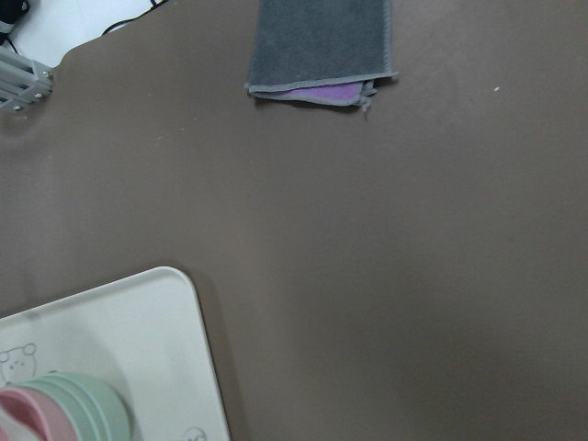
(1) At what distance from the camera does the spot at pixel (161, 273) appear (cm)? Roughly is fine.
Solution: It's 43 cm away.
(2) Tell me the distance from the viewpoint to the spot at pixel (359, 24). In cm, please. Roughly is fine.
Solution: I'd say 38 cm.
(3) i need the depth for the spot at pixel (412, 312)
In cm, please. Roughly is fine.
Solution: Its depth is about 36 cm.
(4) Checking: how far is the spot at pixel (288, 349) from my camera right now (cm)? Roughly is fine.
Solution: Approximately 39 cm.
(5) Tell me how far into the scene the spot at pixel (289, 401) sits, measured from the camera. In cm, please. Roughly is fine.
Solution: About 39 cm from the camera.
